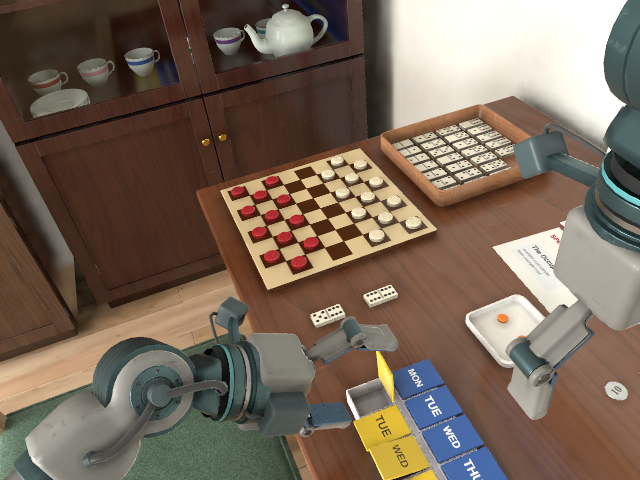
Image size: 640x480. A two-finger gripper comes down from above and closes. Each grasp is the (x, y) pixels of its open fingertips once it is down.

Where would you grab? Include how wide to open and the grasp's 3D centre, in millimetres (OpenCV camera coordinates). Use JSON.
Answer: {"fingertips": [[286, 275], [311, 253]], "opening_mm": 58, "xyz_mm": [-31, 36, 806]}

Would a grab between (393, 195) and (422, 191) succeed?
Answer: No

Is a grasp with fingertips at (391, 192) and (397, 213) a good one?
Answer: Yes

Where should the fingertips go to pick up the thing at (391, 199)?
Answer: [[374, 207], [412, 198]]

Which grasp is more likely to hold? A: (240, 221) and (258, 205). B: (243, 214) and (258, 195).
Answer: A

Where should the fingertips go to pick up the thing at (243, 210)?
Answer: [[238, 220], [258, 205]]

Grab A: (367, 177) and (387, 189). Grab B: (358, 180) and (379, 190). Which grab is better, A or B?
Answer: A

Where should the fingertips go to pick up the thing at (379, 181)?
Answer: [[365, 177], [388, 189]]

